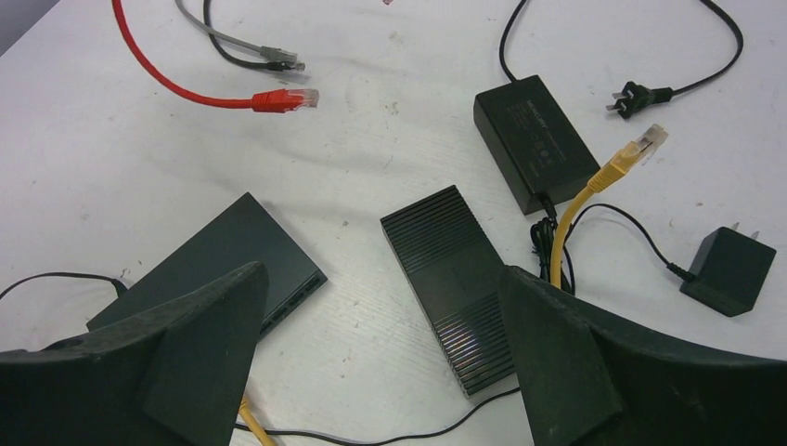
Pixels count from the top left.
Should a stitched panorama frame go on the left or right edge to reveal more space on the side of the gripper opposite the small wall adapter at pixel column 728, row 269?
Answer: left
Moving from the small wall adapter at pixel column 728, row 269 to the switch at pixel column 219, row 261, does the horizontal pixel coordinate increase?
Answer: no
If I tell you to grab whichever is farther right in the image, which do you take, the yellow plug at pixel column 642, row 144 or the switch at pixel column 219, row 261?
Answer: the yellow plug
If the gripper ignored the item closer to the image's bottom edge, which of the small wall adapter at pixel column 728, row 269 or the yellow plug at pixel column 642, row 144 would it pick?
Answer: the yellow plug
